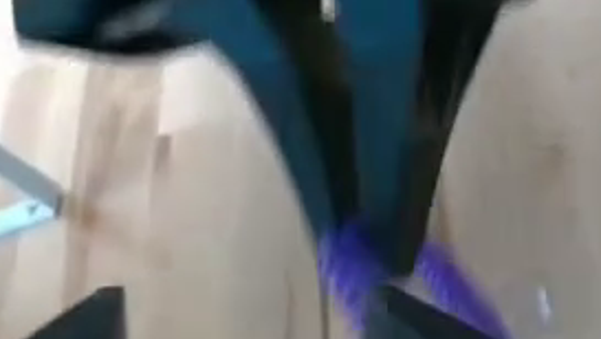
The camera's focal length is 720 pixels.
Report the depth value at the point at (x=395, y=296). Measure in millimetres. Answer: Depth: 104 mm.
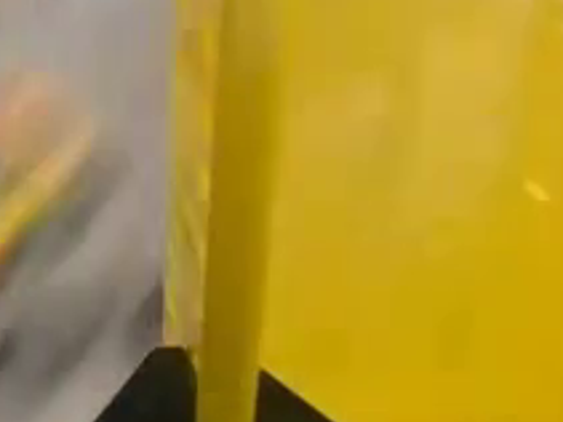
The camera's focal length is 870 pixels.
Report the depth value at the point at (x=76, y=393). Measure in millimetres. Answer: Depth: 349 mm.
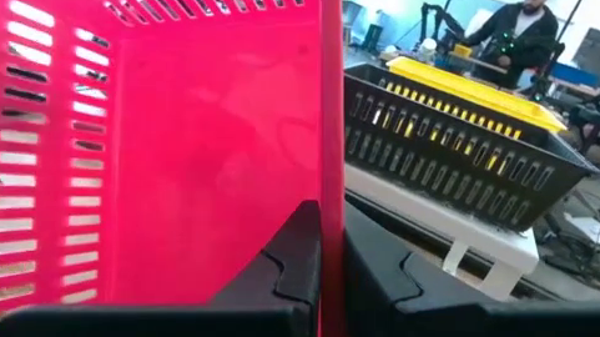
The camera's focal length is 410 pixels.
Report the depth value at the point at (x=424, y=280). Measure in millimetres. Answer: Depth: 65 mm.
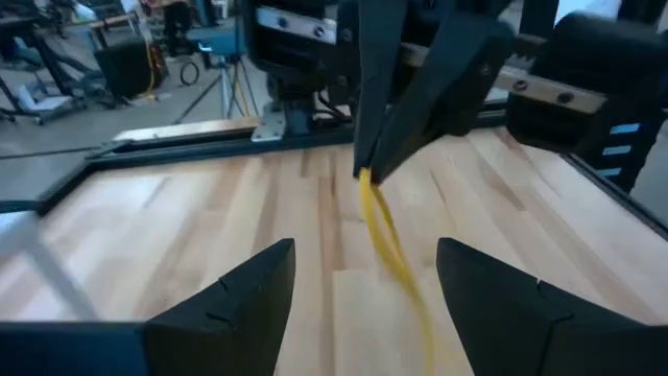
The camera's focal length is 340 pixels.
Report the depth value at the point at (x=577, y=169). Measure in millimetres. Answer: Depth: 429 mm.
